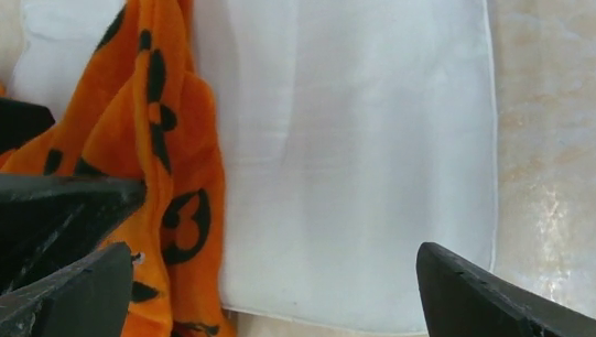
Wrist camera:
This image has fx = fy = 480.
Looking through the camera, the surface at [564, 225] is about 31.0 cm away.
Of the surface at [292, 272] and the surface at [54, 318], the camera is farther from the surface at [292, 272].
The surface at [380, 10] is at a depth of 27.0 cm.
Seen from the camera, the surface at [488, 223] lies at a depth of 25.7 cm.
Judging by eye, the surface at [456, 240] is 25.7 cm from the camera.
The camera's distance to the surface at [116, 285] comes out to 13.0 cm.
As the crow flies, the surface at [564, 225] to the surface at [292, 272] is 18.1 cm.
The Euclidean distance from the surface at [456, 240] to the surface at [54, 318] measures 21.1 cm.
